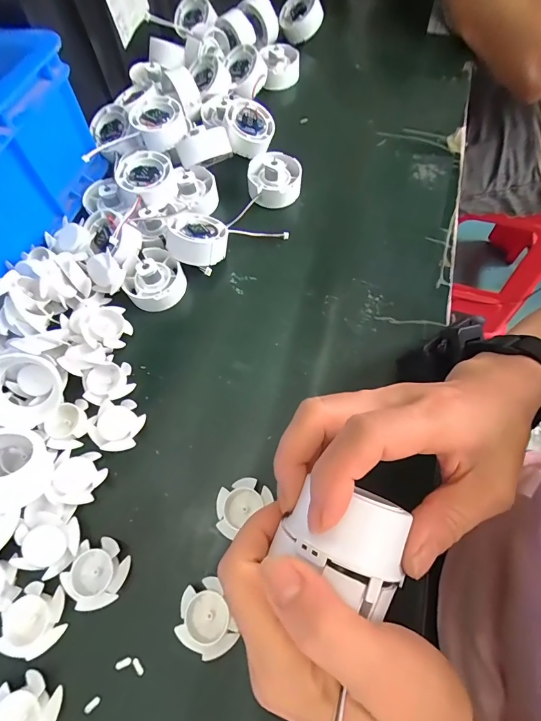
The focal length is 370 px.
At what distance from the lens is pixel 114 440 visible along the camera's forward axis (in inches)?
11.20

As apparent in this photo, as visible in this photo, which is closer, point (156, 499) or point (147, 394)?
point (156, 499)

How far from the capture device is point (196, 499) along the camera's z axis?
0.900 ft

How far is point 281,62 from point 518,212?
0.58 m

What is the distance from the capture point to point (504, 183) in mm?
678

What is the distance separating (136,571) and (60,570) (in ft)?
0.16

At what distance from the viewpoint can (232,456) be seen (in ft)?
0.94

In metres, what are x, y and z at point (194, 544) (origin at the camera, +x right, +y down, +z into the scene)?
(-0.054, 0.130, 0.261)

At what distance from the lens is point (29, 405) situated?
29.7 centimetres

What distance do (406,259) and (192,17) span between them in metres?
0.44

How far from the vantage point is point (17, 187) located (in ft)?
1.06

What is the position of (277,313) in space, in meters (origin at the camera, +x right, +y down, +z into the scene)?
(0.007, -0.043, 0.338)

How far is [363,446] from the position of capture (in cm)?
14.1

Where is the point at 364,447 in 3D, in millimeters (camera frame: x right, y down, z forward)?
(35, 33, 141)

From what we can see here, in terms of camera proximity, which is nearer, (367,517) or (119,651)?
(367,517)

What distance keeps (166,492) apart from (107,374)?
0.367ft

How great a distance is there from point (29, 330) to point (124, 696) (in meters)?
0.27

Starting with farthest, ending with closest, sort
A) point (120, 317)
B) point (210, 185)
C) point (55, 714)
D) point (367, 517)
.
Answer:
point (210, 185), point (120, 317), point (55, 714), point (367, 517)

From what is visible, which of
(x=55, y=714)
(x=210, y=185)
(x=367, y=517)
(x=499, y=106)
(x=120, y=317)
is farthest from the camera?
(x=499, y=106)

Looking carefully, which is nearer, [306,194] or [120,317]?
[120,317]

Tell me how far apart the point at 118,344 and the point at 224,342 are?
0.300 ft

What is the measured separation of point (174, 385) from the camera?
0.31 m

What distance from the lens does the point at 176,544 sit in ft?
0.86
